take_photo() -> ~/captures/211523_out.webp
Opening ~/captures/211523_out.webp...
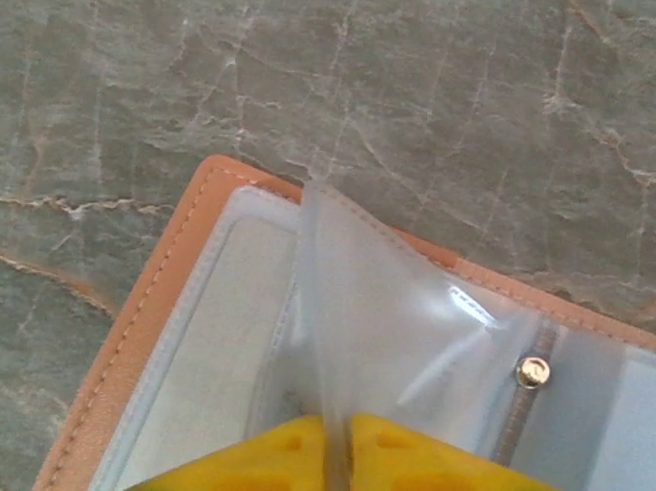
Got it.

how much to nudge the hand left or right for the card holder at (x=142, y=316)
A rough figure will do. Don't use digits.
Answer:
Left four centimetres
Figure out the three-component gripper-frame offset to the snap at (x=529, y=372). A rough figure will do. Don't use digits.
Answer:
Right four centimetres, up zero centimetres, forward one centimetre
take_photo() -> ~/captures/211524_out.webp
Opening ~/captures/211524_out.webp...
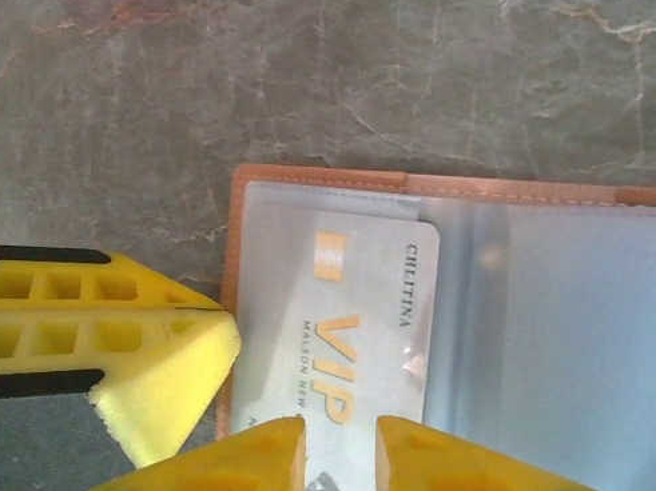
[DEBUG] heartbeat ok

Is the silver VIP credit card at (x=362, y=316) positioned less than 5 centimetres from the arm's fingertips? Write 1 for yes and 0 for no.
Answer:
1
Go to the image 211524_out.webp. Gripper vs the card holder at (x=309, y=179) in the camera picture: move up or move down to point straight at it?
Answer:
Up
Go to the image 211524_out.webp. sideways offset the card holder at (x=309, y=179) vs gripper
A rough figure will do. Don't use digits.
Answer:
Left one centimetre
